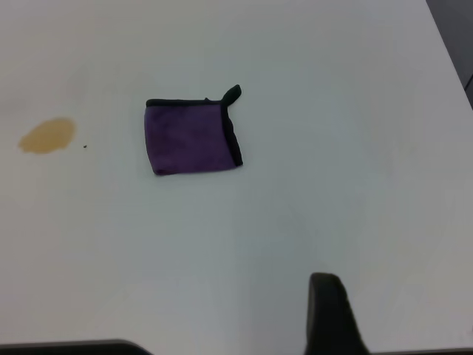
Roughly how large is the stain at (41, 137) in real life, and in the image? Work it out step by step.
Physical size ≈ 7.4 cm
Edges: (18, 145), (75, 128)
Size in the image = √((75 − 18)² + (145 − 128)²) = 59 px
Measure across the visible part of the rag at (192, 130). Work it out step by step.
Physical size ≈ 11.5 cm
Edges: (145, 135), (233, 127)
Size in the image = √((233 − 145)² + (135 − 127)²) = 88 px
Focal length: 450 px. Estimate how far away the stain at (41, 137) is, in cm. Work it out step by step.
Distance = focal length × physical size ÷ size in the image = 450 × 7.4 ÷ 59 = 56.4 cm
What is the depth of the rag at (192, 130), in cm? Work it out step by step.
Distance = focal length × physical size ÷ size in the image = 450 × 11.5 ÷ 88 = 58.8 cm
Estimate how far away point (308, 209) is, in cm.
53.3
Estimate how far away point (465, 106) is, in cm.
61.6
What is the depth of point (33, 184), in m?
0.554
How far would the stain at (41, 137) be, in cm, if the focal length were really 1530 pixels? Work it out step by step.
Distance = focal length × physical size ÷ size in the image = 1530 × 7.4 ÷ 59 = 191.9 cm
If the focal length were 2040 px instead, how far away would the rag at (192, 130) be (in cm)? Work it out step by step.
Distance = focal length × physical size ÷ size in the image = 2040 × 11.5 ÷ 88 = 266.6 cm
